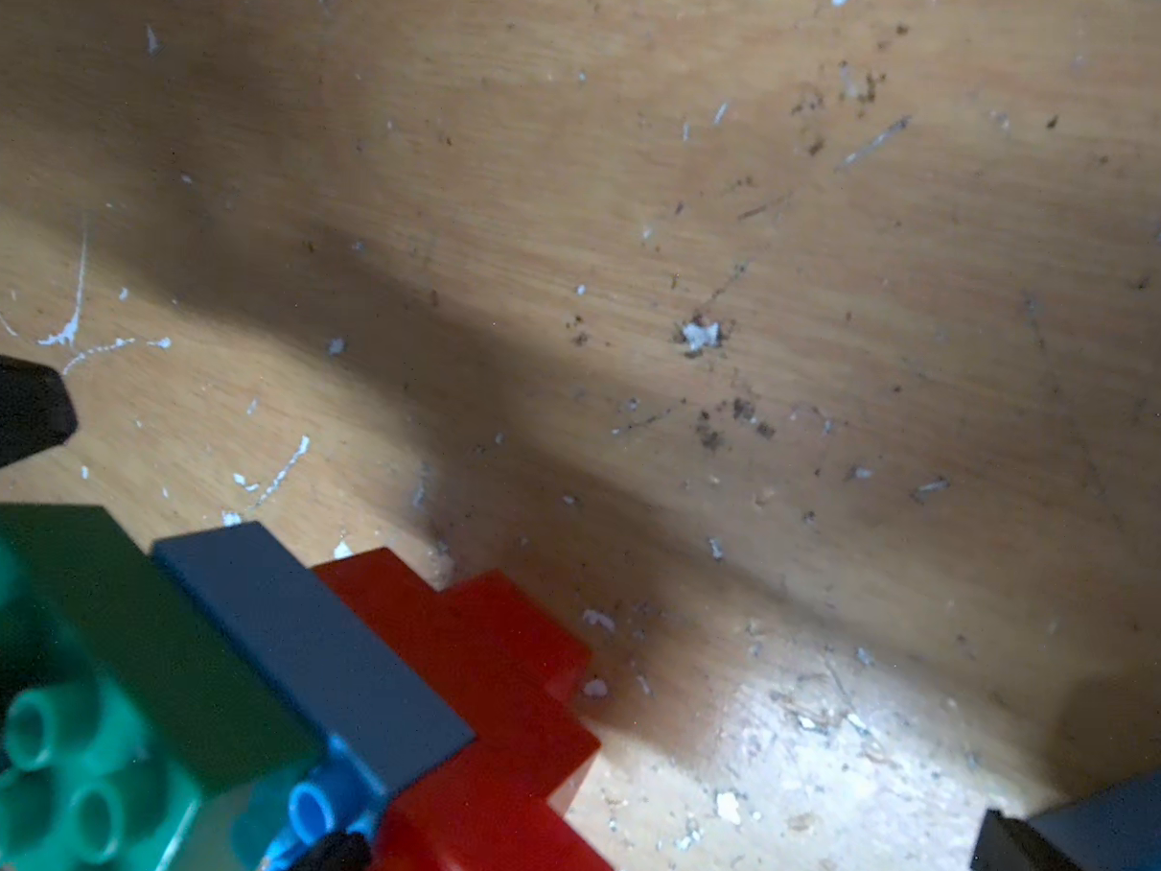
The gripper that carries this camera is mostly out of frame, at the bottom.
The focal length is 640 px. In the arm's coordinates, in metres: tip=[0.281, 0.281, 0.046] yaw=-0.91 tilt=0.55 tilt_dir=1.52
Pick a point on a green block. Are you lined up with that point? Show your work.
Green block: at (158, 751)
Spot straight below the gripper: (740, 742)
Offset right in the image ≈ -0.054 m
Offset up in the image ≈ 0.020 m
Image right, in the arm's axes = (cos(yaw), sin(yaw)) = (cos(-0.91), sin(-0.91)) = (0.614, -0.790)
Image up, in the arm's axes = (-sin(yaw), cos(yaw)) = (0.790, 0.614)
Move = offset right × image right + offset up × image up = -0.054 × (0.614, -0.790) + 0.020 × (0.790, 0.614) = (-0.017, 0.055) m
Target = tip + move = (0.281, 0.281) + (-0.017, 0.055) = (0.264, 0.336) m
Length of the move = √((-0.017)² + 0.055²) = 0.058 m
Lined up (within 0.02 m)? 0.058 ≥ 0.02, so no
